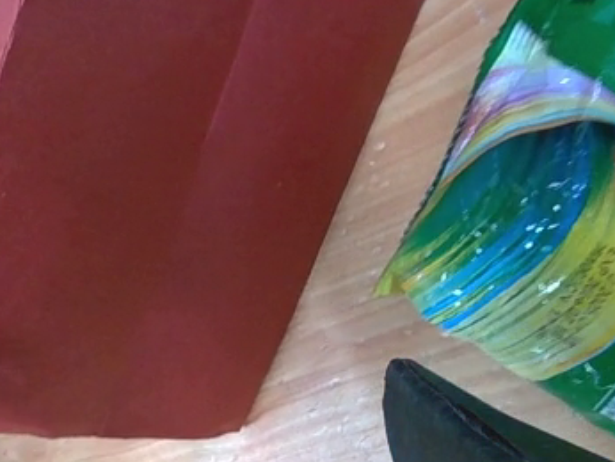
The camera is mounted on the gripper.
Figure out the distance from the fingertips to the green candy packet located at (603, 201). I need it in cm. approx. 9.3 centimetres
